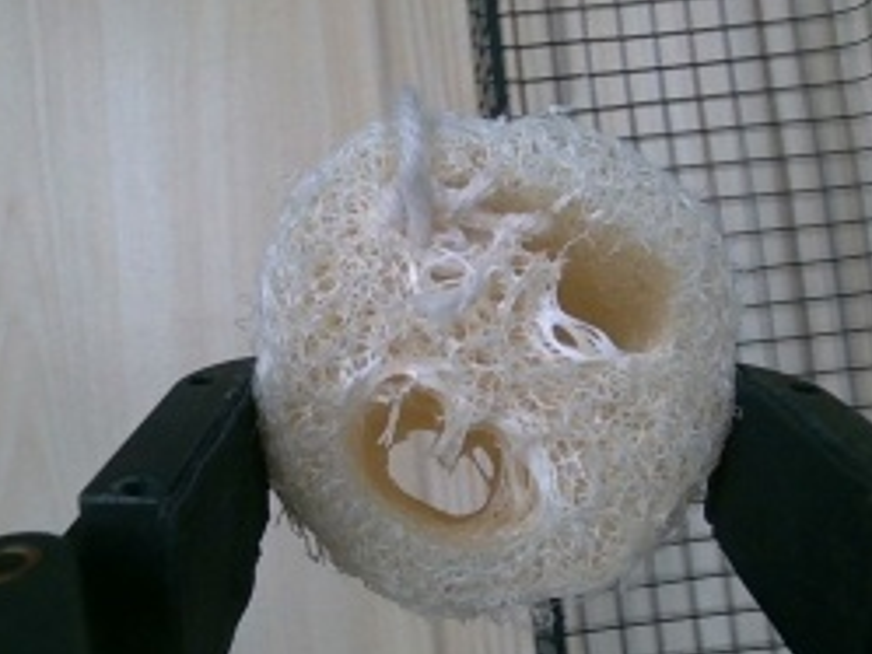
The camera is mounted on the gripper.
camera-to-loofah at <495, 309> distance: 0.08 m
the loofah at <495, 309> span across: 0.05 m
